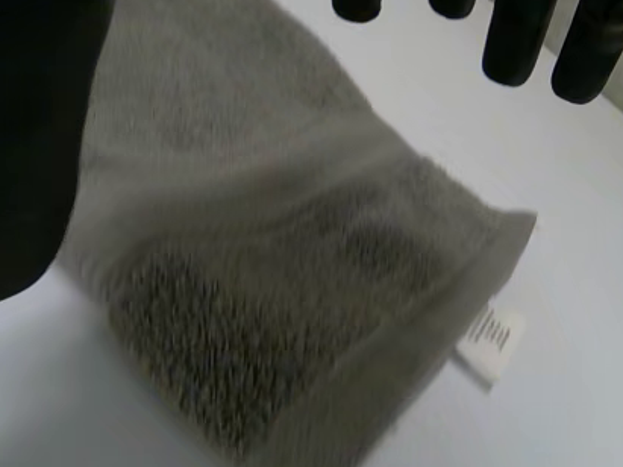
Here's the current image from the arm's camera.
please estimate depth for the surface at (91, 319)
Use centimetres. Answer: Around 28.9 cm
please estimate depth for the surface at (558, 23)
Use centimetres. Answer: Around 62.4 cm
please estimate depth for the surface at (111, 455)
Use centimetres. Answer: Around 26.1 cm
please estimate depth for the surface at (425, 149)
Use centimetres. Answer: Around 44.6 cm
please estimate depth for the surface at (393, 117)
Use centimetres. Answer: Around 45.2 cm
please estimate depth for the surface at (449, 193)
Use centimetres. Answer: Around 42.7 cm
